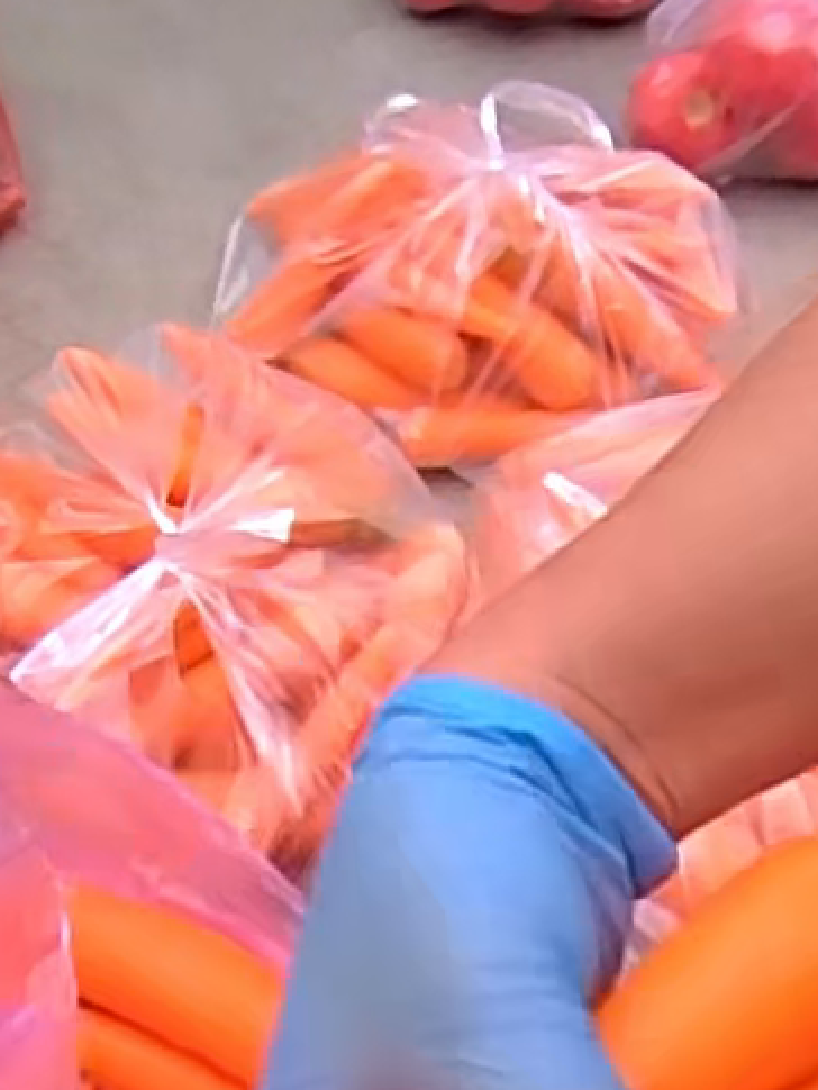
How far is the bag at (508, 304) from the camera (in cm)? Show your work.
Endpoints: (219, 277), (738, 277)
True size ≈ 27.0 cm
Size in the image = 738 - 219 = 519 px
Focal length ≈ 1460 px
Depth = focal length · true size / size in the image = 1460 · 27.0 / 519 = 76.0 cm
